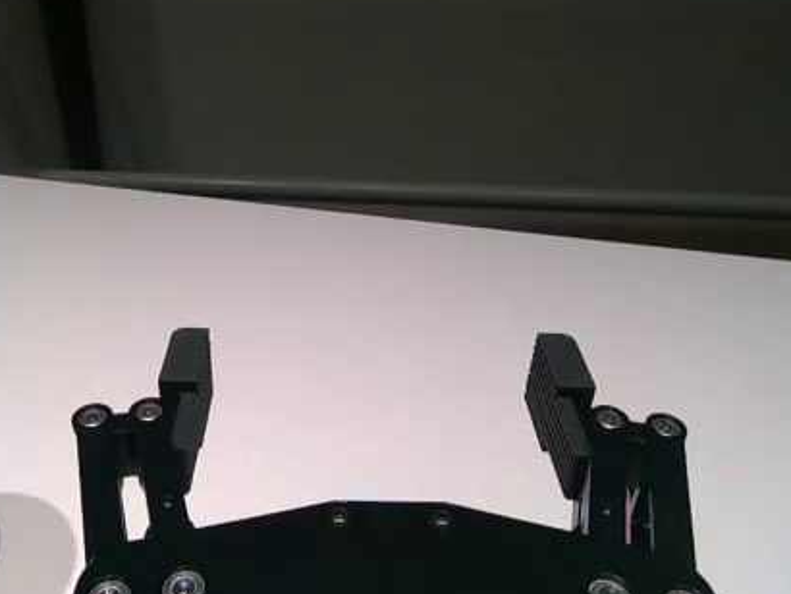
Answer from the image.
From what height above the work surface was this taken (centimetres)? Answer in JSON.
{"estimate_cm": 22.0}
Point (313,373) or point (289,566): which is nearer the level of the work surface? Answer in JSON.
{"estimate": "point (313,373)"}
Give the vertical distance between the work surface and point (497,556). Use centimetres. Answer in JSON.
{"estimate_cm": 12.7}
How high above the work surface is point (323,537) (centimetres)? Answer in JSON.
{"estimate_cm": 12.7}
